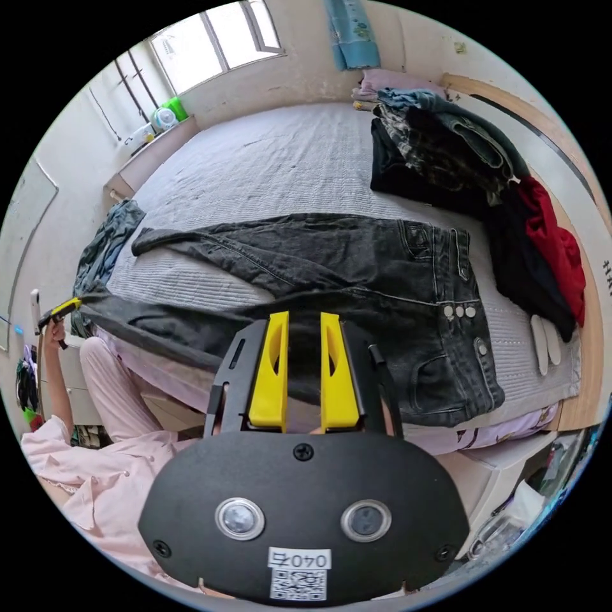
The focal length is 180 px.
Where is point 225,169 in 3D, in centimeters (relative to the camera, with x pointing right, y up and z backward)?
(-35.1, 60.6, -56.5)

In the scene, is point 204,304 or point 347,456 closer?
point 347,456

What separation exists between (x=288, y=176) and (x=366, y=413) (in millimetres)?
627

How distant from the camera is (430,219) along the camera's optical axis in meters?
0.338

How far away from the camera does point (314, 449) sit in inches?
1.78

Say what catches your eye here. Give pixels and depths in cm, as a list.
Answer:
- black long pants [356,268]: 29.9 cm

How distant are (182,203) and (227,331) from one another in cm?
62.9

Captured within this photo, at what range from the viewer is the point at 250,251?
1.156 ft

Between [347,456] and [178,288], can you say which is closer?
[347,456]

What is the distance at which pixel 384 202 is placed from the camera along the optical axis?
374mm

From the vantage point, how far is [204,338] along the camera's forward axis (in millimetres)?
304

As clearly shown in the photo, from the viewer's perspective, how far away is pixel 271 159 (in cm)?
53.3

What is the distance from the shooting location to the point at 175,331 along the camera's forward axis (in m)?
0.321

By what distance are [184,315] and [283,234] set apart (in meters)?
0.272

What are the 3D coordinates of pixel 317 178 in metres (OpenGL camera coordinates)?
(0.026, 0.397, -0.441)

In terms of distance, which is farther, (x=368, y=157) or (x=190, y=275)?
(x=368, y=157)

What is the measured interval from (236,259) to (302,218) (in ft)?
0.557

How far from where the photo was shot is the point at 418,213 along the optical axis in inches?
13.71
